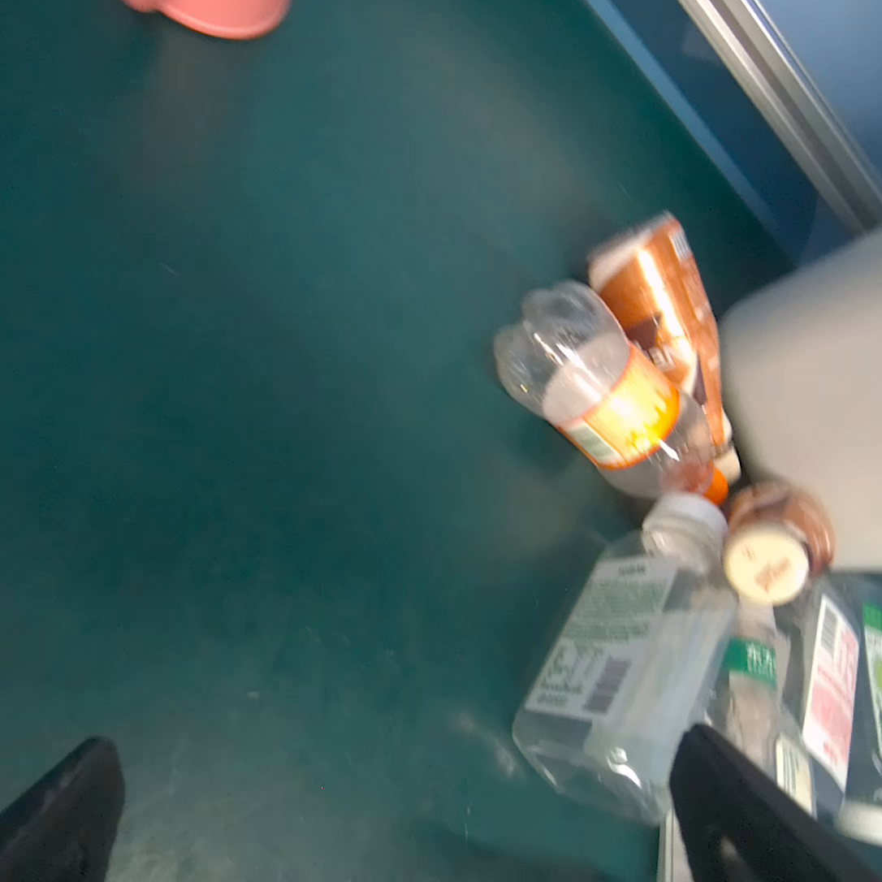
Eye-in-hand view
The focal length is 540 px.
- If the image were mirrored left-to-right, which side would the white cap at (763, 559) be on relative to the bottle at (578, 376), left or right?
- Left
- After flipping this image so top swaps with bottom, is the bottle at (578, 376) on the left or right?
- Right
